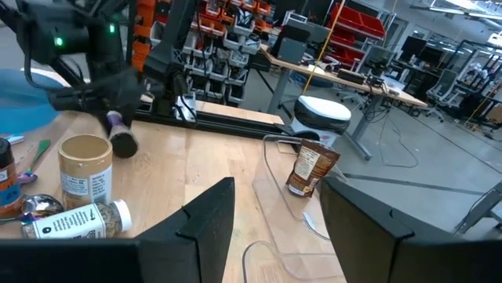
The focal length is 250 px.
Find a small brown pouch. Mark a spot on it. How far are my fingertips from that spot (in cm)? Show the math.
Where the fingertips would meet: pixel (276, 185), depth ~ 10.9 cm
Small brown pouch: pixel (309, 170), depth ~ 50.6 cm
Ahead = object depth - fingertip depth = 50.6 - 10.9 = 39.7 cm
Right of the fingertips ~ 10.4 cm
Down from the fingertips ~ 3.7 cm
Distance = sqrt(ahead**2 + right**2 + down**2) = sqrt(39.7**2 + 10.4**2 + 3.7**2) = 41.2 cm
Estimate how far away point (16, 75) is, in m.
0.50
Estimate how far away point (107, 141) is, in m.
0.33
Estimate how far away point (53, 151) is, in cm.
43.9
